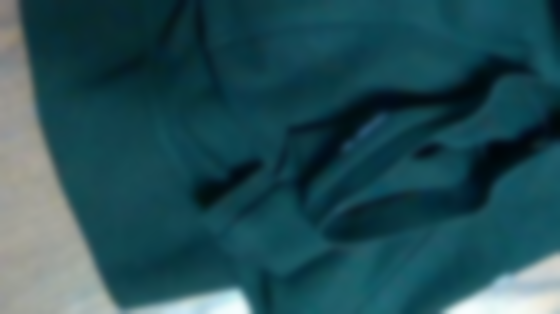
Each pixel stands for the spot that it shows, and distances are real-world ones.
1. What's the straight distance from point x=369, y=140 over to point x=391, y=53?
5.6 centimeters
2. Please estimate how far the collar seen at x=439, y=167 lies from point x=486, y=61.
6.2 centimeters
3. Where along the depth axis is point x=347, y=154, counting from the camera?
25.5 centimeters
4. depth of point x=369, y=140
25.3 centimeters
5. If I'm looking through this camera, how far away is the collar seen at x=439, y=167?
28.0 centimeters
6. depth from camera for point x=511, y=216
29.2 centimeters
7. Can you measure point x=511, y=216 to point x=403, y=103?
8.8 centimeters
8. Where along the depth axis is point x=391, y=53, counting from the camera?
28.1 centimeters
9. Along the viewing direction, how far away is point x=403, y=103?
28.2 centimeters
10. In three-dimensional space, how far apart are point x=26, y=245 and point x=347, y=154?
17.4 centimeters
